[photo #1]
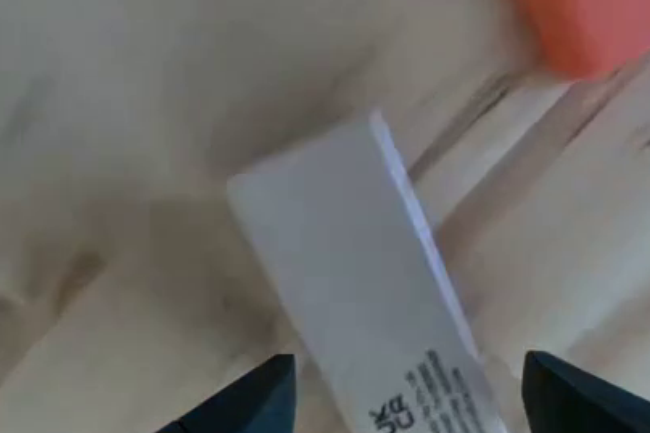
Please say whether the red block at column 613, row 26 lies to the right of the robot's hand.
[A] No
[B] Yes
B
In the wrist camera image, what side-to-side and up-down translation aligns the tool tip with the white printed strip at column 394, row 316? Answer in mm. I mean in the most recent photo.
5 mm left, 14 mm up
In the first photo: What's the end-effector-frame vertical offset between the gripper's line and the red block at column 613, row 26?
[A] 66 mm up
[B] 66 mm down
A
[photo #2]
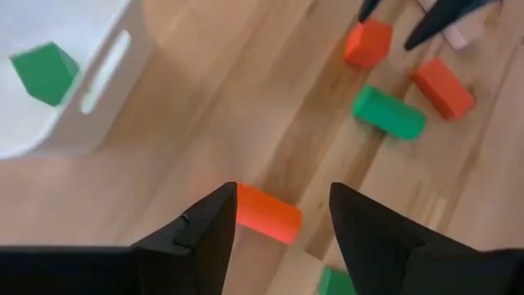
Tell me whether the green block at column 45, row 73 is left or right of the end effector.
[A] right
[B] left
B
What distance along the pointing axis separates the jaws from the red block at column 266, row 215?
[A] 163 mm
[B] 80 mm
B
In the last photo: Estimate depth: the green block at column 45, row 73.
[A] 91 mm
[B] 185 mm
B
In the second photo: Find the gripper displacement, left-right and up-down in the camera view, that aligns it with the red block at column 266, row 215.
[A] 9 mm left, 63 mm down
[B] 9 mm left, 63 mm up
A
